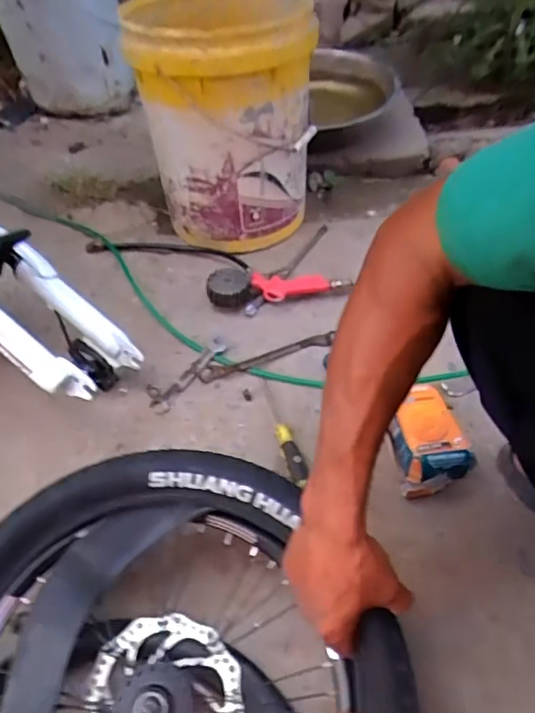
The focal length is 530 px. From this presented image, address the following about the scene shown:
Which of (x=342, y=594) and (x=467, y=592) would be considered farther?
(x=467, y=592)

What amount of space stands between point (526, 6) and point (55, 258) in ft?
4.526

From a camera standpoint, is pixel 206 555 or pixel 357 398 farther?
pixel 206 555

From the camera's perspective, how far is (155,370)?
0.835 meters

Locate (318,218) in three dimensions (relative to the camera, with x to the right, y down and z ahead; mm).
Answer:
(102, -275, 1062)

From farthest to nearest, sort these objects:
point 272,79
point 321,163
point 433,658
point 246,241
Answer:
1. point 321,163
2. point 246,241
3. point 272,79
4. point 433,658

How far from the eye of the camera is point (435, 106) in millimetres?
1614

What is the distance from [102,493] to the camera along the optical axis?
0.540 meters

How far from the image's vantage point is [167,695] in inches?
18.51

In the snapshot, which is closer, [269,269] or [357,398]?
[357,398]

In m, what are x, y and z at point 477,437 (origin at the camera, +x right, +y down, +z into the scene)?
(0.286, 0.110, 0.729)

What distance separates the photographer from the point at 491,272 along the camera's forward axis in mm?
335

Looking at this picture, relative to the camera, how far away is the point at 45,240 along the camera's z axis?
3.443ft

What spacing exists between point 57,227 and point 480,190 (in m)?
0.954

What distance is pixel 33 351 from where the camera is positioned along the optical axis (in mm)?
655

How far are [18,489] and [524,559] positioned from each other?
0.640 metres

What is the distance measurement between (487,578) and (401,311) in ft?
1.335

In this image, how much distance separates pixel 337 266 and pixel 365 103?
2.060 feet

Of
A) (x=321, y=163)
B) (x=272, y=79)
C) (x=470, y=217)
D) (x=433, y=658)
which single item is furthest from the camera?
(x=321, y=163)

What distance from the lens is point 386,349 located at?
404mm

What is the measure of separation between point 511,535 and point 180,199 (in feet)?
2.413

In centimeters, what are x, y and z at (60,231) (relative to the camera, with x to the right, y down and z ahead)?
(-41.8, -25.2, 108.0)

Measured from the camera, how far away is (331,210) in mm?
1089
